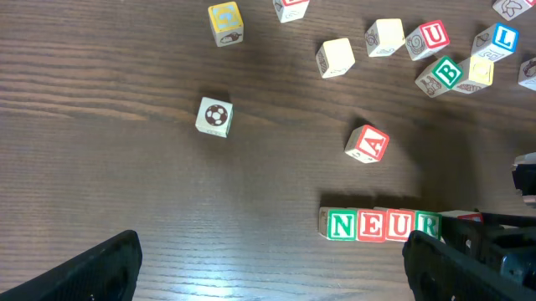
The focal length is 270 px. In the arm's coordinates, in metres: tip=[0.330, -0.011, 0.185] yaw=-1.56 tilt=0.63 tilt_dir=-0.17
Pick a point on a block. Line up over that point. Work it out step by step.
Block: pixel (224, 12)
Going straight down, the gripper lands at: (243, 212)
Offset right in the picture: about -0.027 m
Offset up in the picture: about 0.201 m
Picture right, in the arm's axes = (cos(yaw), sin(yaw)) = (cos(-1.56), sin(-1.56)) = (0.011, -1.000)
Picture up, in the arm's axes = (-sin(yaw), cos(yaw)) = (1.000, 0.011)
Move = offset right * picture right + offset up * picture up = -0.027 * (0.011, -1.000) + 0.201 * (1.000, 0.011) = (0.201, 0.029) m
Goal = tip + move = (0.330, -0.011) + (0.201, 0.029) = (0.531, 0.018) m
Distance to move = sqrt(0.201^2 + 0.029^2) = 0.203 m
Lined up before the move (within 0.02 m)? 0.203 >= 0.02, so no
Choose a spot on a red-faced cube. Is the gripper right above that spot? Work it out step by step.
Red-faced cube: pixel (367, 143)
Going straight down, the gripper lands at: (243, 212)
Offset right in the picture: about 0.123 m
Offset up in the picture: about 0.072 m
Picture right, in the arm's axes = (cos(yaw), sin(yaw)) = (cos(-1.56), sin(-1.56)) = (0.011, -1.000)
Picture up, in the arm's axes = (-sin(yaw), cos(yaw)) = (1.000, 0.011)
Move = offset right * picture right + offset up * picture up = 0.123 * (0.011, -1.000) + 0.072 * (1.000, 0.011) = (0.073, -0.122) m
Goal = tip + move = (0.330, -0.011) + (0.073, -0.122) = (0.403, -0.133) m
Distance to move = sqrt(0.073^2 + (-0.122)^2) = 0.142 m
Lined up (within 0.02 m)? 0.142 >= 0.02, so no
